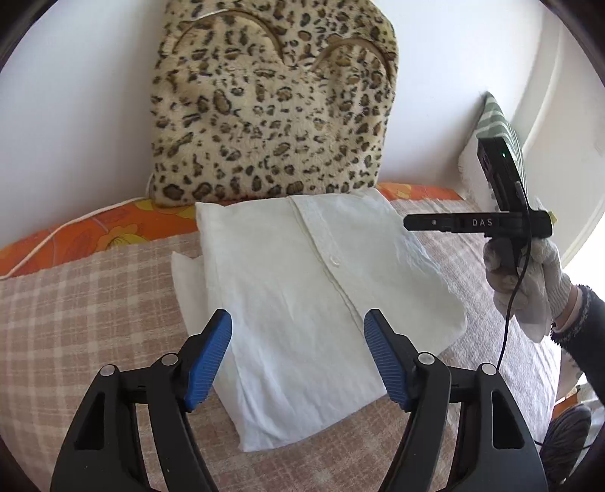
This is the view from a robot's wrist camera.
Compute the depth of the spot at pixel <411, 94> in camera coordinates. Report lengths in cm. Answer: 40.1 centimetres.
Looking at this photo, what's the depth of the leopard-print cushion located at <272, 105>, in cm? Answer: 25.5 centimetres.
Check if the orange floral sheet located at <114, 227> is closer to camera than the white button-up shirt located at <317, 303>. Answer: Nope.
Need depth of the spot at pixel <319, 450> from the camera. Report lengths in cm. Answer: 12.5 centimetres.
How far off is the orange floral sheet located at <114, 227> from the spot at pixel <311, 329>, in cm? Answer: 26.0 centimetres.
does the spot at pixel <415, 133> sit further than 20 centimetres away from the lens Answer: Yep.
